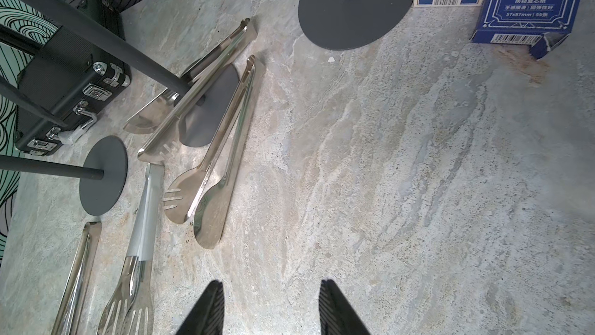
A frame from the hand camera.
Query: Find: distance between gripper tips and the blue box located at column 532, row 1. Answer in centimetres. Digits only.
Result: 31.6
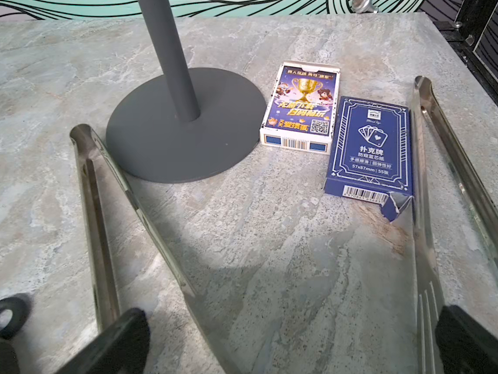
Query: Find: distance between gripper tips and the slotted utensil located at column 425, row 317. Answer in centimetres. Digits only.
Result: 11.0
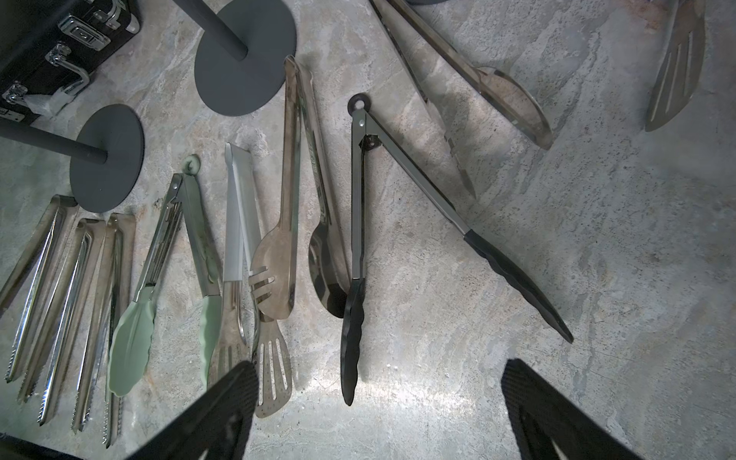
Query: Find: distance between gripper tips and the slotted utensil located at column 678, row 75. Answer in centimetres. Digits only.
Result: 27.8
